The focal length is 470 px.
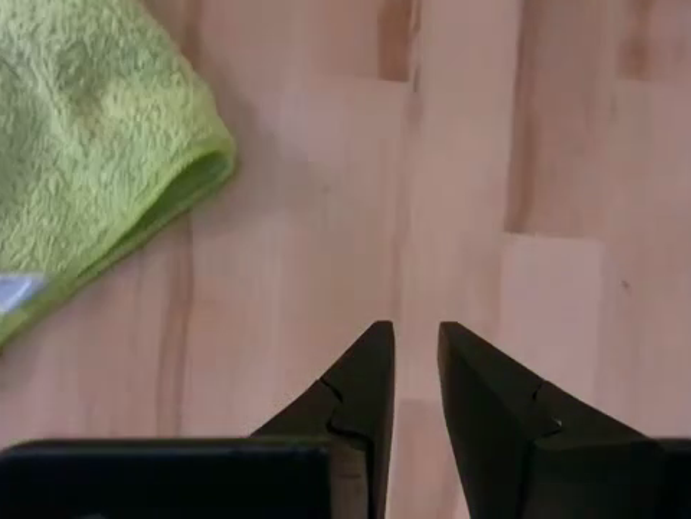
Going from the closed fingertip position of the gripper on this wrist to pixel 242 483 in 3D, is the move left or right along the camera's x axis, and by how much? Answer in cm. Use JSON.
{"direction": "left", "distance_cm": 2.6}

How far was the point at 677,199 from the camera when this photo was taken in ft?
0.61

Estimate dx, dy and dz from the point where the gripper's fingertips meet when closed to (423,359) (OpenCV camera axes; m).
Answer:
(0.013, 0.020, 0.077)

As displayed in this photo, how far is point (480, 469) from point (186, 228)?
0.469ft

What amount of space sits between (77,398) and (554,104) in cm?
22.0

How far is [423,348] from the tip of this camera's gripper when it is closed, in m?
0.08

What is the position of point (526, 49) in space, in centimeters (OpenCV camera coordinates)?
(7.4, -8.6, 18.5)

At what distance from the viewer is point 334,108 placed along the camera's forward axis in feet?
0.60

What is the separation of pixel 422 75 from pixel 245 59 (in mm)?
69

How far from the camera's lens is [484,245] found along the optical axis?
185mm

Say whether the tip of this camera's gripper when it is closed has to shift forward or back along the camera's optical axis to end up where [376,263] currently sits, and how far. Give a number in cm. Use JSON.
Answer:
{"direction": "forward", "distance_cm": 7.6}

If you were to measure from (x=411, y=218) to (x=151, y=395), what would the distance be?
12.1 centimetres

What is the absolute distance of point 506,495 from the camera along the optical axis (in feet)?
0.21

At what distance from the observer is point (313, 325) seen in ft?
0.60

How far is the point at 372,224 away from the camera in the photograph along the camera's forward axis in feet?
0.60

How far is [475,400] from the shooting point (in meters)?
0.08

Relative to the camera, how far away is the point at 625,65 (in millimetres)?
186

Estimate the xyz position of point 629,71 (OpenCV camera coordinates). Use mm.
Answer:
(119, -79, 186)

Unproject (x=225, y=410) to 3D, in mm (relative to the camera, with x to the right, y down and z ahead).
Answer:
(-46, 58, 183)

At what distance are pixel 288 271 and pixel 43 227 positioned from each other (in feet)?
0.30

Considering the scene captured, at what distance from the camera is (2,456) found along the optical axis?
3.5 centimetres

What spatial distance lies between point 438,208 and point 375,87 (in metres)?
0.05
